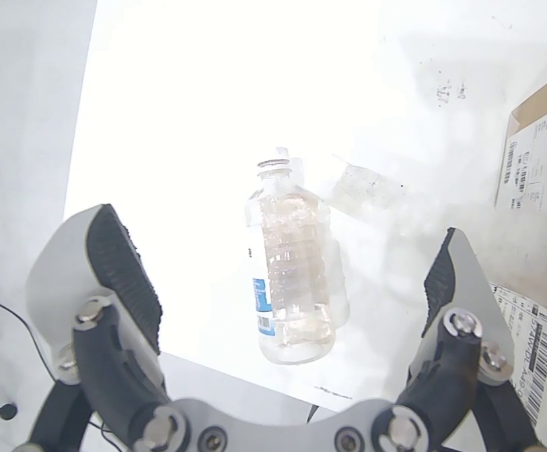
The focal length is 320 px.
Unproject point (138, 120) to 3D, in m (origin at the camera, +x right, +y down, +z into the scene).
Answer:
(-0.154, -0.120, 0.366)

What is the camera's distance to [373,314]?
29.9 centimetres

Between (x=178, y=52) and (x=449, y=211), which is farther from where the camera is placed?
(x=178, y=52)

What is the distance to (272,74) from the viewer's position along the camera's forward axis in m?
0.317

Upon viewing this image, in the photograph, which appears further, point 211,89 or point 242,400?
point 242,400

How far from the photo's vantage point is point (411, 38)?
0.909ft

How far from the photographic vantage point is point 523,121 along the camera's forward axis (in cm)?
22.6

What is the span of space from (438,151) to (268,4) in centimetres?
22.4

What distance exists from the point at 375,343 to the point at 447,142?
194 mm

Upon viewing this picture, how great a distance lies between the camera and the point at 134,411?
0.067 metres

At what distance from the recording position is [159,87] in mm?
356

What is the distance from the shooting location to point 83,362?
7.5 cm

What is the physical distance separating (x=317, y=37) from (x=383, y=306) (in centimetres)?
26.4

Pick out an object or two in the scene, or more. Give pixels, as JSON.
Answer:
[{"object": "clear plastic bottle", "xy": [291, 267]}]

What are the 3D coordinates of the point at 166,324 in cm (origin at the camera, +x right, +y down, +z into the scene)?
(-12.0, 11.1, 36.7)

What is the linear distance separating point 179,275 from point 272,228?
14.8 centimetres

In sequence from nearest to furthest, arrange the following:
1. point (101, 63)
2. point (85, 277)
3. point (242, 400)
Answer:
1. point (85, 277)
2. point (101, 63)
3. point (242, 400)

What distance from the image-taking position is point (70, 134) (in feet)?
3.746
